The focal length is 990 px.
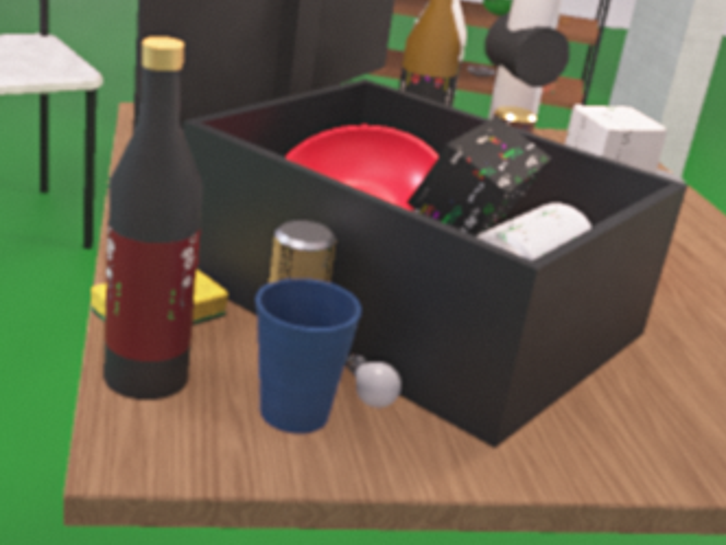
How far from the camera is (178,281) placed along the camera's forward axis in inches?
31.26

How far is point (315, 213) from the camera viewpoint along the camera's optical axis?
0.899m

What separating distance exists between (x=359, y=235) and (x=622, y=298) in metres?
0.271

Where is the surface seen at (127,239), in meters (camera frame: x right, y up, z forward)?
(-0.187, 0.026, 0.768)

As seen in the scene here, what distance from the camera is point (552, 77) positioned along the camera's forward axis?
1.310 meters

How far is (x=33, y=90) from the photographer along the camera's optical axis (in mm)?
2218

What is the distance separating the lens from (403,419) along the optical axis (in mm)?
869

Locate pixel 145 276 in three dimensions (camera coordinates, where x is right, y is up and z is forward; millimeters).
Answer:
(-175, -4, 780)

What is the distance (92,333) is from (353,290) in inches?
9.83

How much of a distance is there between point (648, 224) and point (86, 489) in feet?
1.830

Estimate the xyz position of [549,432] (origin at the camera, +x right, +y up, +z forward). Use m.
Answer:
(0.160, -0.138, 0.885)

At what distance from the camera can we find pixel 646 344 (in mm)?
1054

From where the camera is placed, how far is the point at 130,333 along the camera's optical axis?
804 mm

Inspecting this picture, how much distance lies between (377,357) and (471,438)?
111mm

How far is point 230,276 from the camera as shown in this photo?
0.996 m

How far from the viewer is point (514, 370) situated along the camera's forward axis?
0.818m
